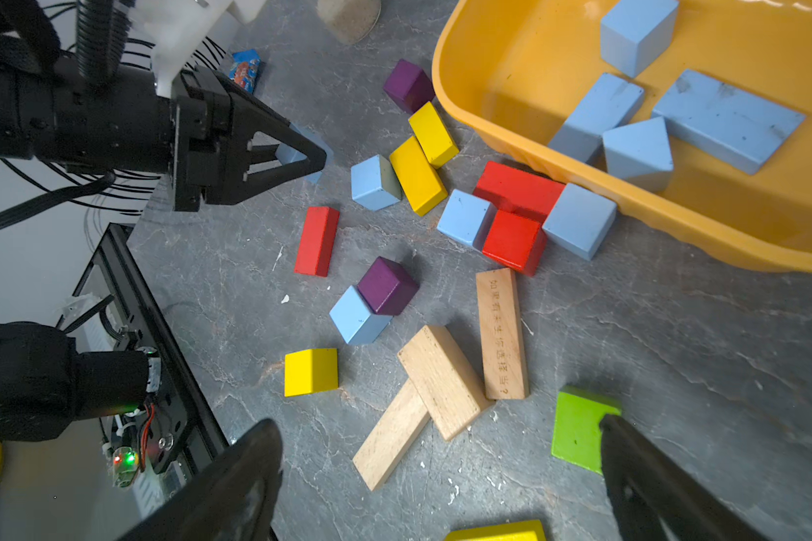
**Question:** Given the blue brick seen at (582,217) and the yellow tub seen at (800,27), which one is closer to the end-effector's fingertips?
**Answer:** blue brick

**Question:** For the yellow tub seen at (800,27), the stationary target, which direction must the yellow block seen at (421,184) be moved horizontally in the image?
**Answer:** right

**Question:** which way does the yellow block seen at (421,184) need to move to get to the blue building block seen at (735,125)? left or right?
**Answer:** right

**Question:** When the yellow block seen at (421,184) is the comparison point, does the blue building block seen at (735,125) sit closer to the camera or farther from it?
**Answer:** closer

